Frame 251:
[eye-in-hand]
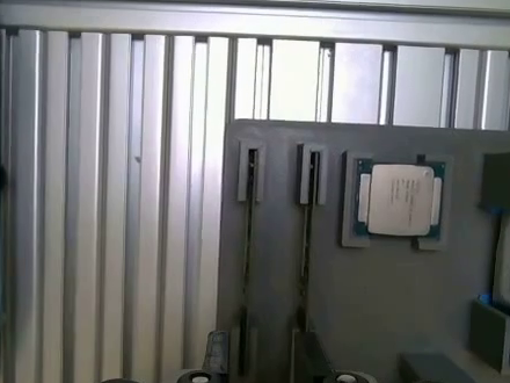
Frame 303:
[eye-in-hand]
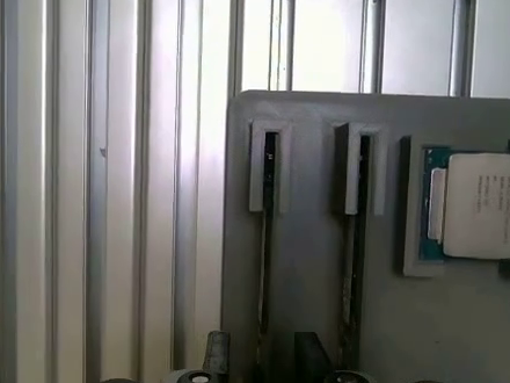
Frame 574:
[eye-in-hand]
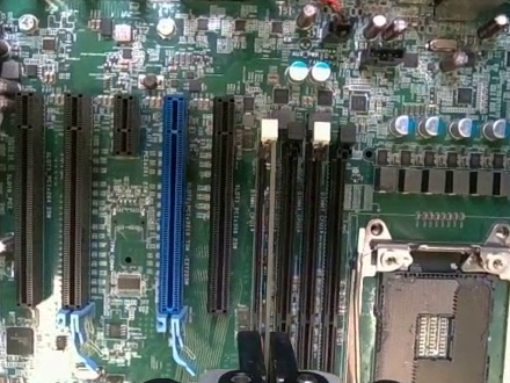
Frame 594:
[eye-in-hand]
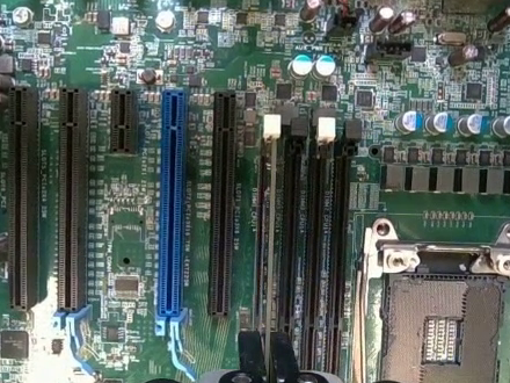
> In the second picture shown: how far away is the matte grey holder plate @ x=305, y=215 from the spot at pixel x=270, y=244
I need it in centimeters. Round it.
They're about 2 cm apart.
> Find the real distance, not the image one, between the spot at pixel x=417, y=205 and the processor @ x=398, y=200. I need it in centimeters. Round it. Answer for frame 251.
Roughly 1 cm in a straight line.
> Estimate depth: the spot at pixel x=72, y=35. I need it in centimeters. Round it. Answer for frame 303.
20 cm from the camera.
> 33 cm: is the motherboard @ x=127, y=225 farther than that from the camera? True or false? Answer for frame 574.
False.
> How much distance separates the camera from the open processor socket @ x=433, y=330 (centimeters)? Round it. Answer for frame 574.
20 cm or so.
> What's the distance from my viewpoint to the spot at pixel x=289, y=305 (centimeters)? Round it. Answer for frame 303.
It's roughly 20 cm from the lens.
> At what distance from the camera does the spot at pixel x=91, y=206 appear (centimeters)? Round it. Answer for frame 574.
Looks like 19 cm.
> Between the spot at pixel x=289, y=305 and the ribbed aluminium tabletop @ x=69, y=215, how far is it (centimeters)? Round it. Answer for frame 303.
Close to 11 cm.
